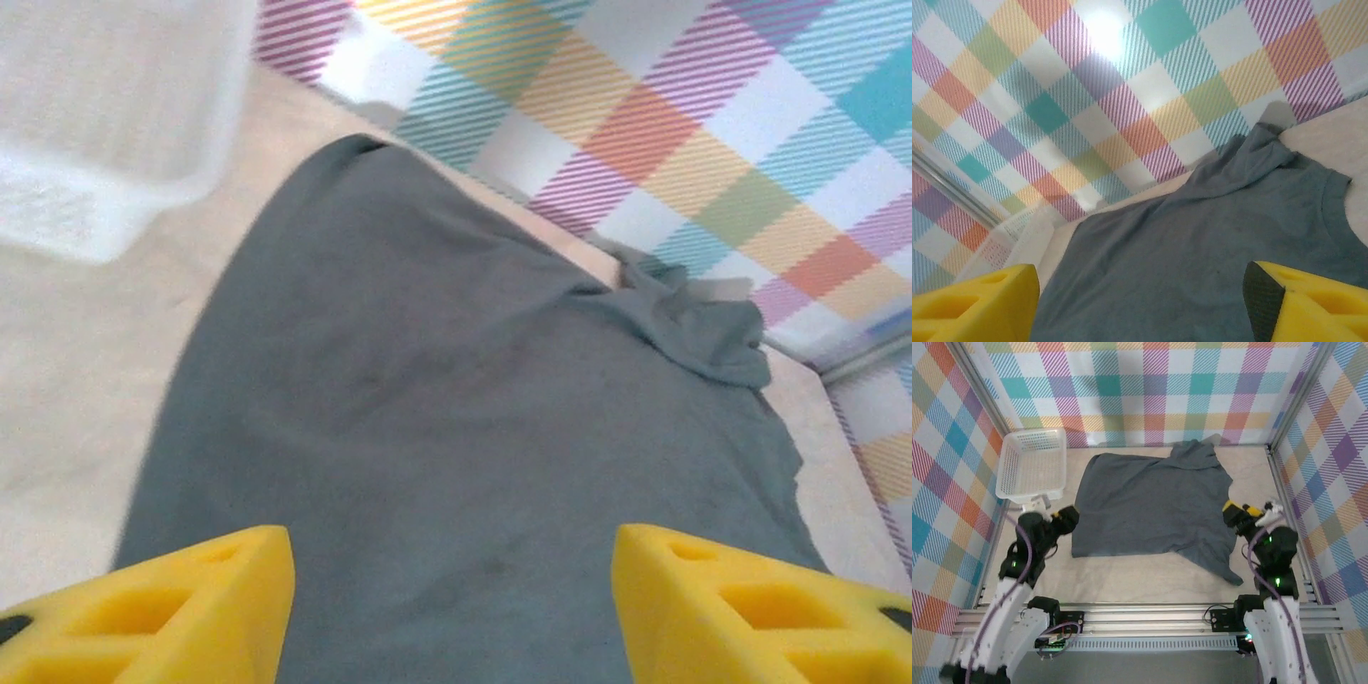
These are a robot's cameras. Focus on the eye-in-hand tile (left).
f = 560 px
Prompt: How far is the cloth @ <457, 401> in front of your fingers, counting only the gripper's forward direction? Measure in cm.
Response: 27.8 centimetres

